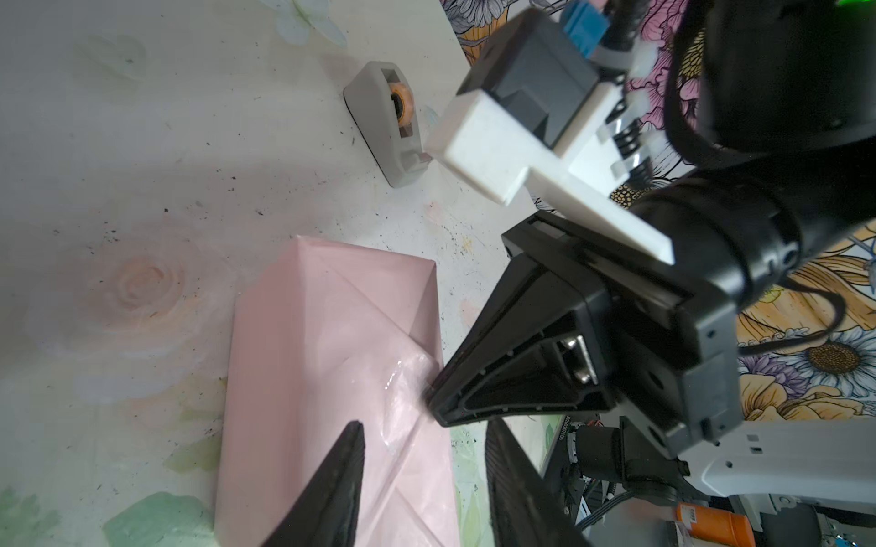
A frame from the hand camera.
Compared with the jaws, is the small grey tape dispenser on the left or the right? Left
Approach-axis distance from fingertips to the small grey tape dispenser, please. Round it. 30 cm
